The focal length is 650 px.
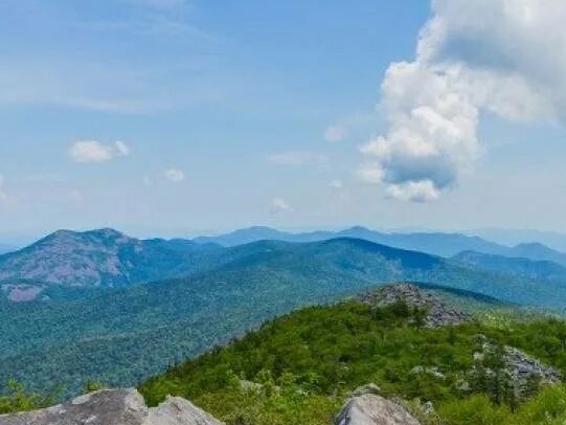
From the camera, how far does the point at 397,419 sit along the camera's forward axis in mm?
13267

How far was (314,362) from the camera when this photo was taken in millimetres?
64482

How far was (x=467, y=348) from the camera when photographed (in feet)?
210

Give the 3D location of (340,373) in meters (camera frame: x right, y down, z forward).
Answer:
(5.30, 14.85, 58.57)

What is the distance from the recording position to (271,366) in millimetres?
65599

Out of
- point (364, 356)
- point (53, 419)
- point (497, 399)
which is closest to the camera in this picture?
point (53, 419)

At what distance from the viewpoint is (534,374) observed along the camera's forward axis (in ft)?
185

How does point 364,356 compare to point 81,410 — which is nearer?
point 81,410

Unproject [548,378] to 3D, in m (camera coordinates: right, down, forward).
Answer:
(23.47, 14.77, 55.60)

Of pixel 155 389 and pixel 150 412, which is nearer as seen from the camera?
pixel 150 412

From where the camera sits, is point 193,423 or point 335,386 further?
point 335,386

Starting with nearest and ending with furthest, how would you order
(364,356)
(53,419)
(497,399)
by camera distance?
(53,419)
(497,399)
(364,356)

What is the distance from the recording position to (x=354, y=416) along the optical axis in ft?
40.7

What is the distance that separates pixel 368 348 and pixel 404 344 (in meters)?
3.75

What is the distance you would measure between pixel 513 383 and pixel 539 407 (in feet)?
109

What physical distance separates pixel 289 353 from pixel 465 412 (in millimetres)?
53197

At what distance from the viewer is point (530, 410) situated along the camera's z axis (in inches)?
688

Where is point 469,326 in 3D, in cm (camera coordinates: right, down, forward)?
(2256, 1393, 7695)

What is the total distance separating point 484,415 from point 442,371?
4014 centimetres

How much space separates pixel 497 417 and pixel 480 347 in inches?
1933

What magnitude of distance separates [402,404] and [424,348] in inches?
1913

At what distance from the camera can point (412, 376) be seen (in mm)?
54167

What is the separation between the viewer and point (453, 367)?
56631 mm
